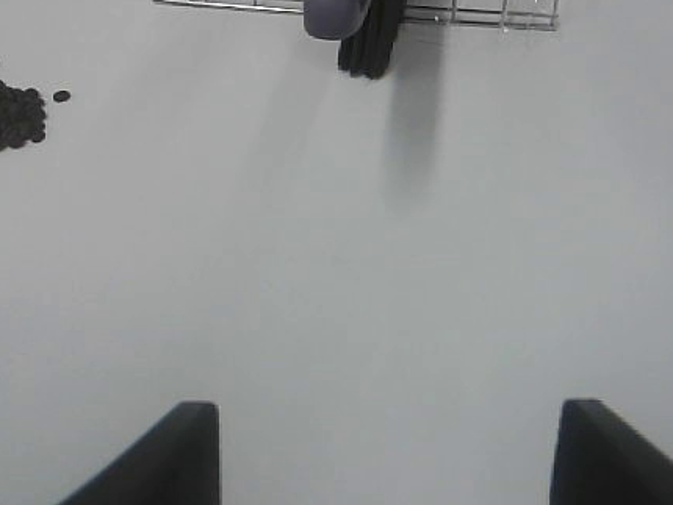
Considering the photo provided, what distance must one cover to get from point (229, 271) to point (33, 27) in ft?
0.89

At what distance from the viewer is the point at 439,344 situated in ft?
1.30

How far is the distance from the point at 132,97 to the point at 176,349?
0.20 meters

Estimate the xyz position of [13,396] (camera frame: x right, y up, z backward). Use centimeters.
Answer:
(-15.5, -6.9, -39.1)

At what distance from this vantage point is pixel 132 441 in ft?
1.22

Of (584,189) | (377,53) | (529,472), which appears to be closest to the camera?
(529,472)

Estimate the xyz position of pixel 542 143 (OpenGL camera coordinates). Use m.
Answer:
(0.130, 0.069, -0.487)

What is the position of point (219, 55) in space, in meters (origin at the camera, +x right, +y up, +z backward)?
(-0.081, 0.137, -0.552)

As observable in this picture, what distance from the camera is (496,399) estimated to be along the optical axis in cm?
37.7

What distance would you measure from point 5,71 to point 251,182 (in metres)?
0.20

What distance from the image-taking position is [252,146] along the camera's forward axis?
0.49m

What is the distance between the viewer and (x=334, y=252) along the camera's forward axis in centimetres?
43.8

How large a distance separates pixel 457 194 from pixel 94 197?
0.21 metres

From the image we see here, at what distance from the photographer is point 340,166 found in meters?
0.48

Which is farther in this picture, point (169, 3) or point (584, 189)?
point (169, 3)

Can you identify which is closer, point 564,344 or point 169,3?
point 564,344

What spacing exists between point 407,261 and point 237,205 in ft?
0.35

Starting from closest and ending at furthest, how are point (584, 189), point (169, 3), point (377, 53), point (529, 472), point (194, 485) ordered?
1. point (194, 485)
2. point (529, 472)
3. point (584, 189)
4. point (377, 53)
5. point (169, 3)

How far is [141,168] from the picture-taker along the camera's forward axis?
48.4cm

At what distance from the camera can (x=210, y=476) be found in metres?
0.12

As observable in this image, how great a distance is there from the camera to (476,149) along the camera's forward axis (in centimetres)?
48.5

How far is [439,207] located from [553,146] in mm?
90

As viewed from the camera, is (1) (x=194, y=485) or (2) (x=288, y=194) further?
(2) (x=288, y=194)
